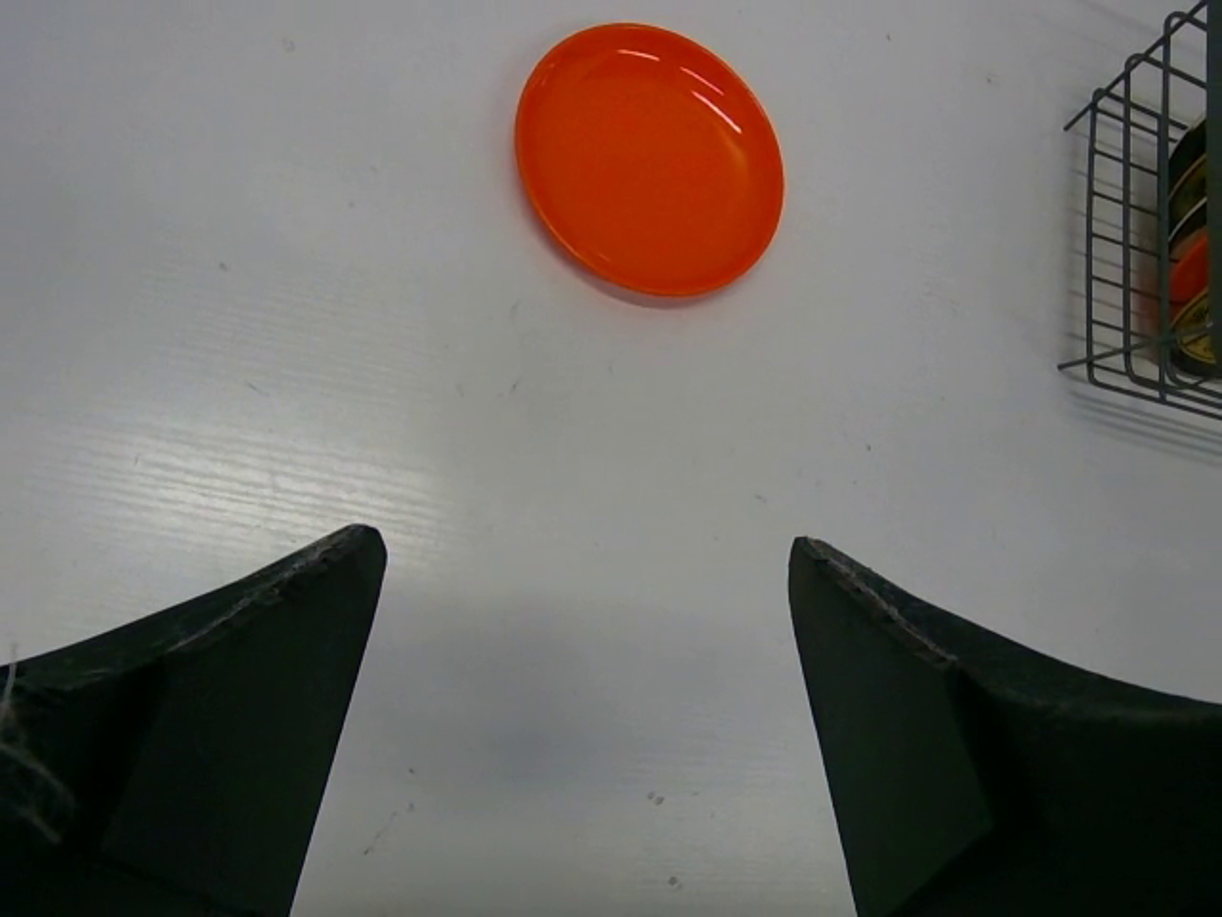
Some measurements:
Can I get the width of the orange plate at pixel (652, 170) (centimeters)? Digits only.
14.9
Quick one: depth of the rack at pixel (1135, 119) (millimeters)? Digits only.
537
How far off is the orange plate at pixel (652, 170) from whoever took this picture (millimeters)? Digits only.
402
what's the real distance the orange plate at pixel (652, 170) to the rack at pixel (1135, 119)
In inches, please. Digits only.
15.5
